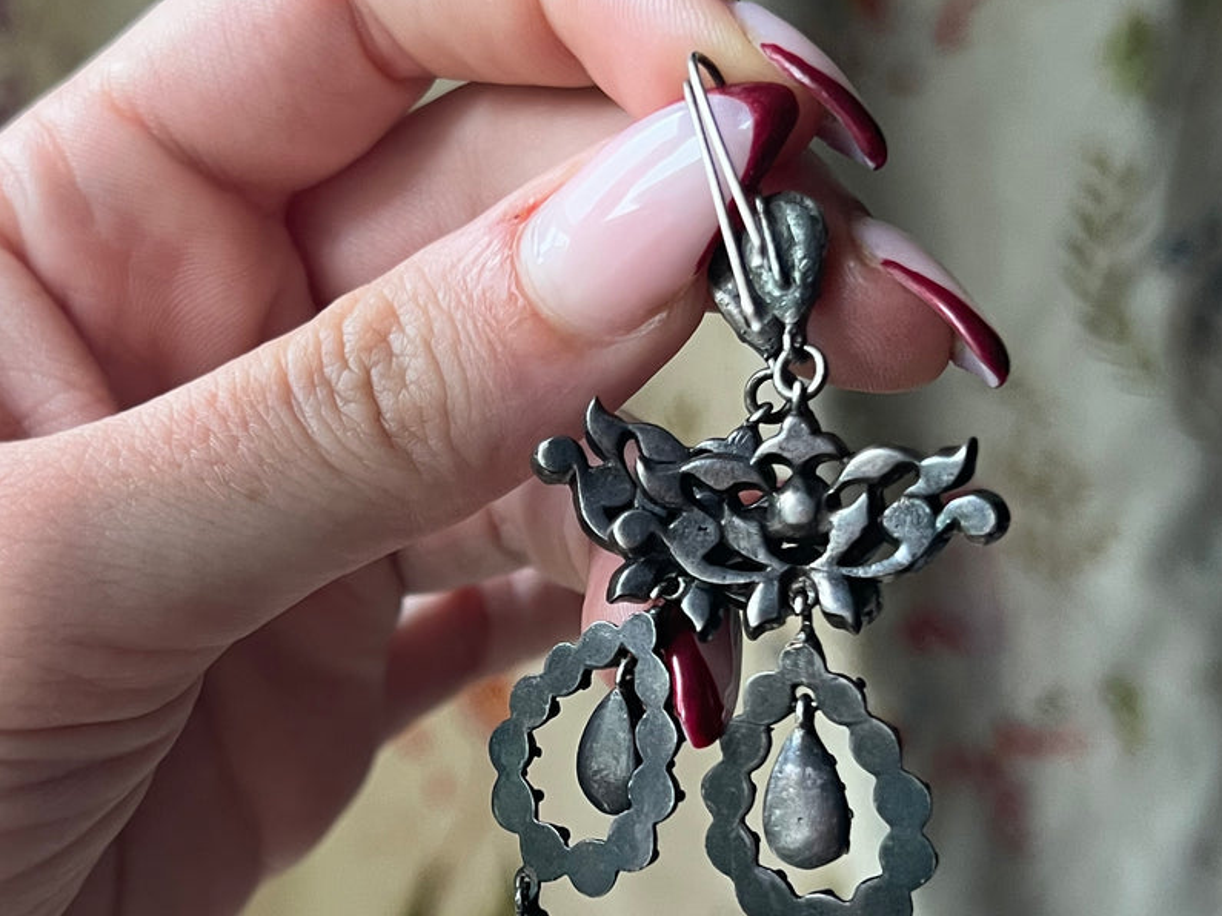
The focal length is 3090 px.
(1) the depth at the teardrop stone @ 806,799?
A. 22.3 cm
B. 11.7 cm
Solution: A.
(2) hey which is further back, the surface at 234,793 or the earring @ 755,570
A. the surface at 234,793
B. the earring @ 755,570
Solution: A.
(3) What's the range from the camera to the surface at 448,663?
A. 48.4 cm
B. 33.9 cm
C. 69.3 cm
Solution: B.
(4) What's the depth of the surface at 134,283 in this frame?
A. 41.7 cm
B. 29.6 cm
Solution: B.
(5) Camera-to-surface at 340,704 range?
A. 19.2 cm
B. 32.1 cm
C. 11.5 cm
D. 53.6 cm
Solution: B.
(6) How far do you reckon the teardrop stone @ 806,799 is from the earring @ 755,570?
A. 1.8 cm
B. 3.6 cm
Solution: A.
(7) What is the true 3D distance from the surface at 234,793 to the surface at 340,704?
A. 1.4 cm
B. 6.1 cm
C. 3.0 cm
D. 12.7 cm
Solution: A.
